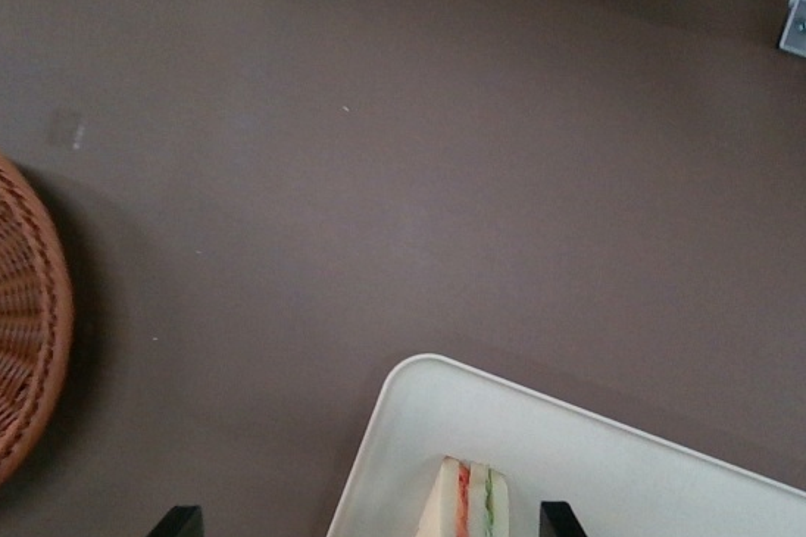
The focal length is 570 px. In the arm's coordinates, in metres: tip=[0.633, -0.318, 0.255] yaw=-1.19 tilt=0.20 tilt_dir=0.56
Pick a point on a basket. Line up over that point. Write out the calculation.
Basket: pixel (2, 280)
Going straight down, the gripper lands at: (404, 386)
Error right in the image ≈ -0.290 m
Error up in the image ≈ 0.080 m
Image right, in the arm's axes = (cos(yaw), sin(yaw)) = (cos(-1.19), sin(-1.19)) = (0.372, -0.928)
Image up, in the arm's axes = (-sin(yaw), cos(yaw)) = (0.928, 0.372)
Move = error right × image right + error up × image up = -0.290 × (0.372, -0.928) + 0.080 × (0.928, 0.372) = (-0.034, 0.299) m
Goal = tip + move = (0.633, -0.318) + (-0.034, 0.299) = (0.599, -0.019) m
Length of the move = √((-0.034)² + 0.299²) = 0.301 m
Lined up to begin with (within 0.02 m)? 0.301 ≥ 0.02, so no
